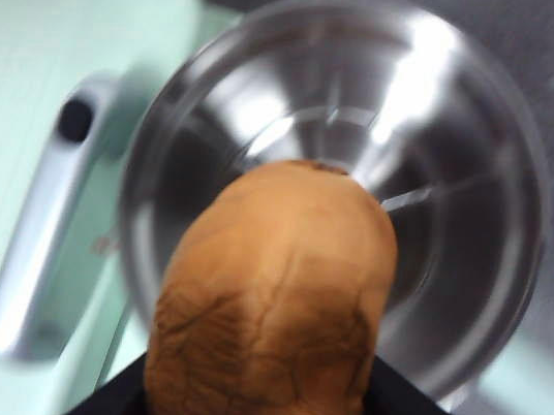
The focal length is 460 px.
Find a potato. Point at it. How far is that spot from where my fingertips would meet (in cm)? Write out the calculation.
Where the fingertips would meet: pixel (253, 355), depth: about 12.3 cm
Potato: pixel (268, 334), depth: about 8.3 cm
Ahead = object depth - fingertip depth = 8.3 - 12.3 = -4.0 cm
Right of the fingertips: about 0.2 cm
Down from the fingertips: about -1.3 cm
Straight-line distance = sqrt(ahead^2 + right^2 + down^2) = sqrt((-4.0)^2 + 0.2^2 + (-1.3)^2) = 4.2 cm
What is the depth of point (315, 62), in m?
0.192
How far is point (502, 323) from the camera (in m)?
0.162
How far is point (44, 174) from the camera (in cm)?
20.3
